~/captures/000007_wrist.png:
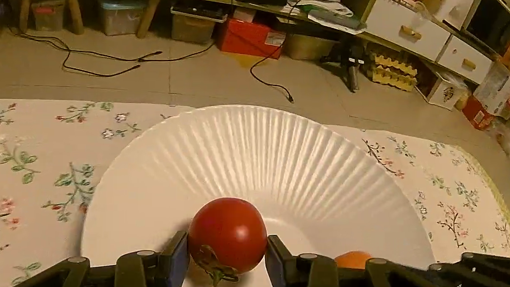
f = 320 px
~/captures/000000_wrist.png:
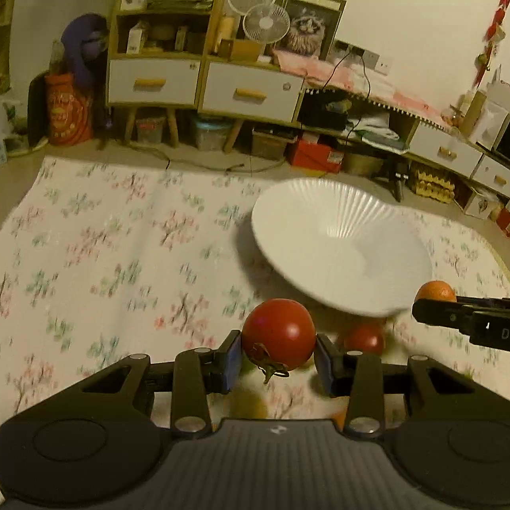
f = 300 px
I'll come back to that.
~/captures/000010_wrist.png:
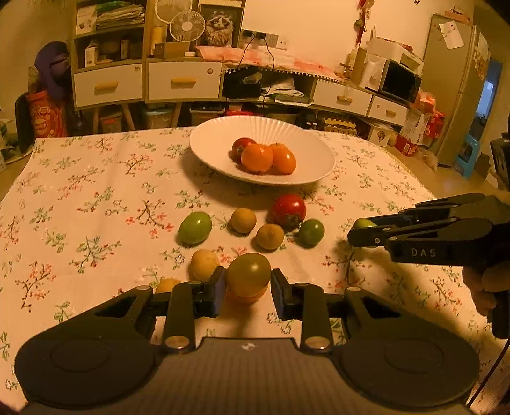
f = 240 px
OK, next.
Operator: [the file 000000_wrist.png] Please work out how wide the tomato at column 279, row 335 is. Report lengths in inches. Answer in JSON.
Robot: {"value_in": 1.5}
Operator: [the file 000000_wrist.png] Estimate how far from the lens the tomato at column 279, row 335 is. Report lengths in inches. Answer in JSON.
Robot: {"value_in": 5.3}
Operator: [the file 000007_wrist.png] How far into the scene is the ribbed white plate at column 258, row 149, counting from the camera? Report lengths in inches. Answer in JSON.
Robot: {"value_in": 8.8}
